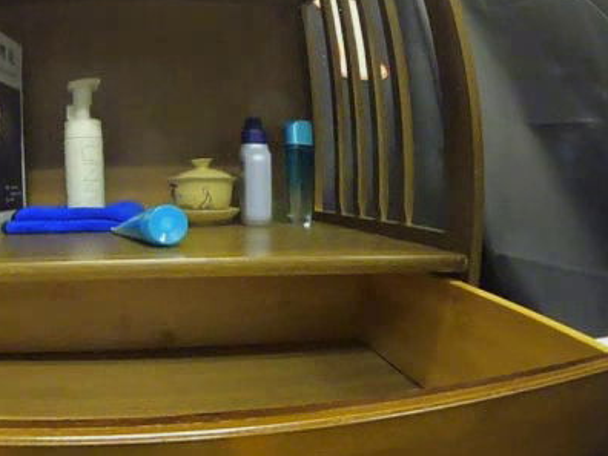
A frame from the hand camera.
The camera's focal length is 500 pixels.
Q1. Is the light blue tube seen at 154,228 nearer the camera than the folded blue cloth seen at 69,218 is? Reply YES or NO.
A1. YES

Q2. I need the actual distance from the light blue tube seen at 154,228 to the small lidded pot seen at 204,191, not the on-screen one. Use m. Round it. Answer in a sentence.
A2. The straight-line distance between the light blue tube seen at 154,228 and the small lidded pot seen at 204,191 is 0.18 m.

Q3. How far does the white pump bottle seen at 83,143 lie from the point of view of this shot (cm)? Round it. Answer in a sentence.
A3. In camera coordinates, the white pump bottle seen at 83,143 has a depth of 51 cm.

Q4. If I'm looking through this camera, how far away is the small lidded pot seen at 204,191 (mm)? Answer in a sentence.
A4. Measured from the camera, the small lidded pot seen at 204,191 is 535 mm away.

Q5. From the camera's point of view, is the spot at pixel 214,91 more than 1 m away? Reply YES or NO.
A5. NO

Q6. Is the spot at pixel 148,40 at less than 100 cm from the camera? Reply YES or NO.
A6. YES

